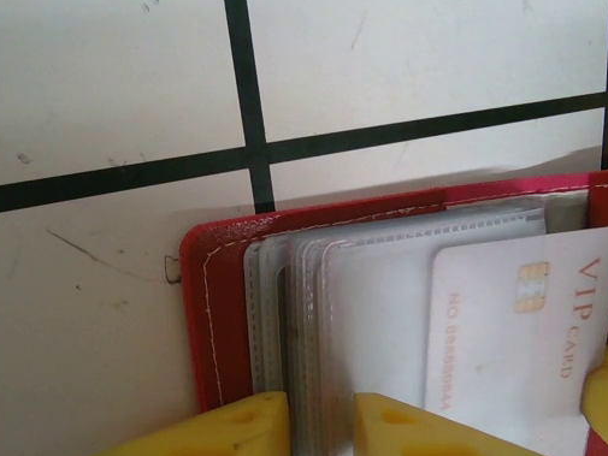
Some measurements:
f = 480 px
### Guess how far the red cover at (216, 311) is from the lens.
The z-distance from the camera to the red cover at (216, 311) is 84 millimetres.

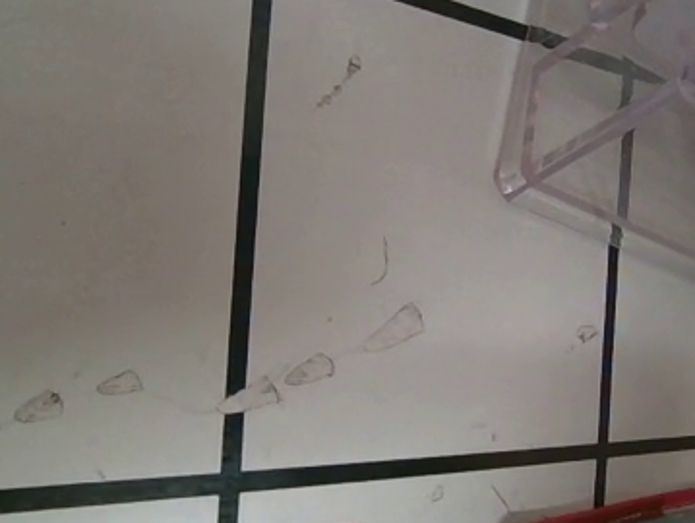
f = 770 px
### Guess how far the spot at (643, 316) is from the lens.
The z-distance from the camera to the spot at (643, 316) is 198 millimetres.

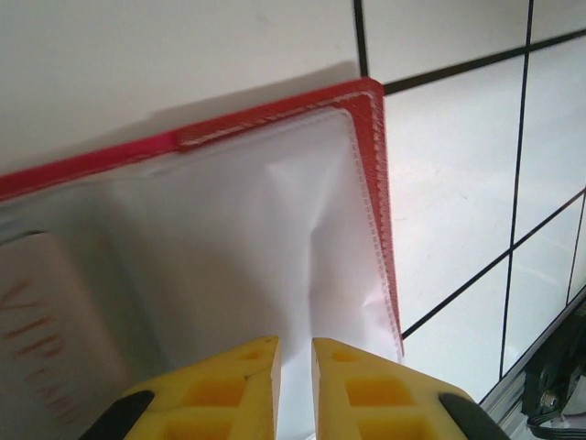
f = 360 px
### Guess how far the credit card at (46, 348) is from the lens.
The z-distance from the camera to the credit card at (46, 348) is 65 millimetres.

